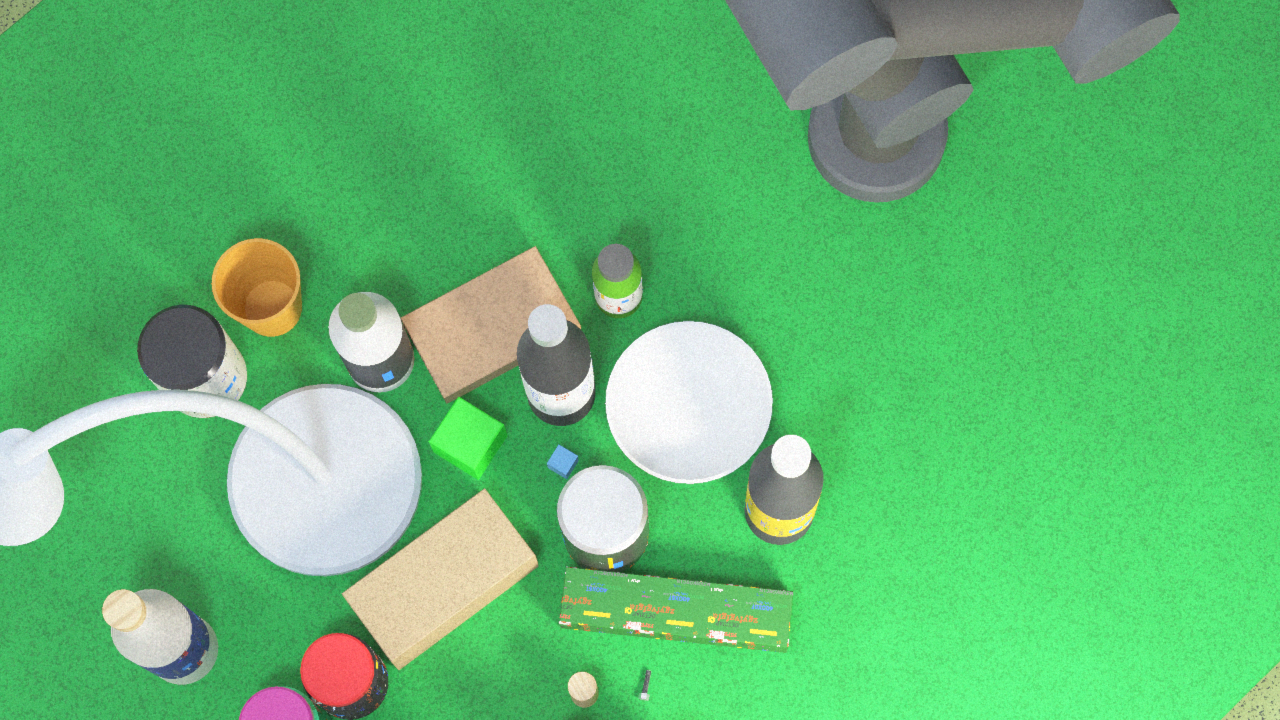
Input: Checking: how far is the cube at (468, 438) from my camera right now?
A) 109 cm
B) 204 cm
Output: B) 204 cm
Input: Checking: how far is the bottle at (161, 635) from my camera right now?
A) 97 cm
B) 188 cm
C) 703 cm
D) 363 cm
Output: B) 188 cm
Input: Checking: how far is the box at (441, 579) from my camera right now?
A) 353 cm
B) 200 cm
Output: B) 200 cm
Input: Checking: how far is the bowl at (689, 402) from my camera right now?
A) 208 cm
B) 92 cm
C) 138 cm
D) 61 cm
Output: A) 208 cm
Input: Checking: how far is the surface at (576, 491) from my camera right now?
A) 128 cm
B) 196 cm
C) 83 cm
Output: B) 196 cm
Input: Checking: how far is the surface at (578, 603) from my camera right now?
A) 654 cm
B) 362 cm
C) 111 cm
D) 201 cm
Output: D) 201 cm
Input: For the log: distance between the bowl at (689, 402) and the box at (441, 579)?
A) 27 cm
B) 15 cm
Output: A) 27 cm
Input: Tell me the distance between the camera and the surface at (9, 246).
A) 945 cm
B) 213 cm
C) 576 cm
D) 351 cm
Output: B) 213 cm
